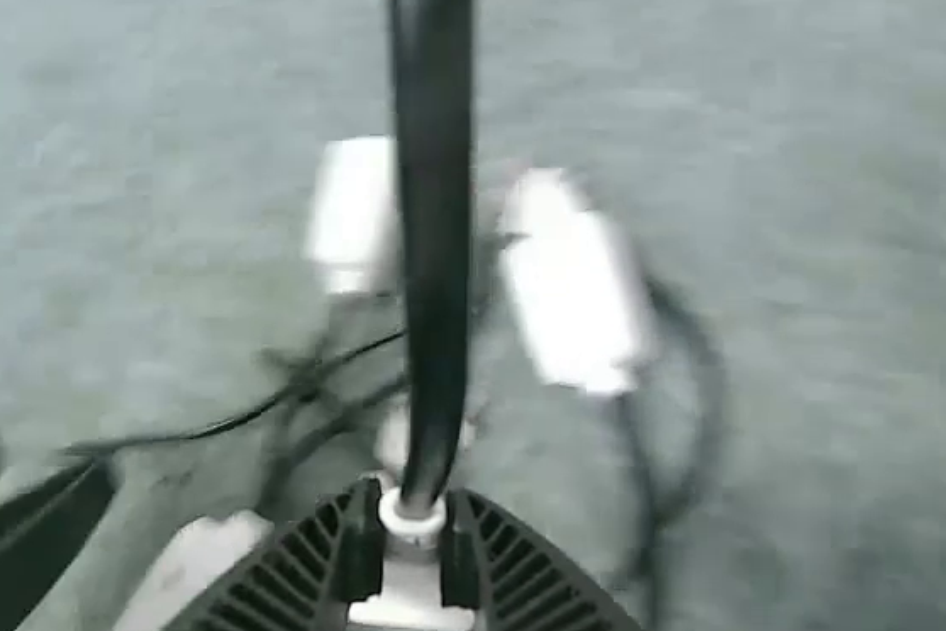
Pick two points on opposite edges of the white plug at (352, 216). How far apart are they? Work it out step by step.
Physical size: about 5.2 cm
Endpoints: (352, 139), (352, 294)
Apparent size = 294 - 139 = 155 px
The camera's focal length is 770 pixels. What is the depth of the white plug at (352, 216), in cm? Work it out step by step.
Depth = focal length * physical size / apparent size = 770 * 5.2 / 155 = 25.8 cm
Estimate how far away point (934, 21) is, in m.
0.260
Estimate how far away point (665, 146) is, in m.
0.268
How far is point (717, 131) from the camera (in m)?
0.265
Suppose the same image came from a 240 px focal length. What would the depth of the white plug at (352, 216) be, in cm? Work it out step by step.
Depth = focal length * physical size / apparent size = 240 * 5.2 / 155 = 8.1 cm
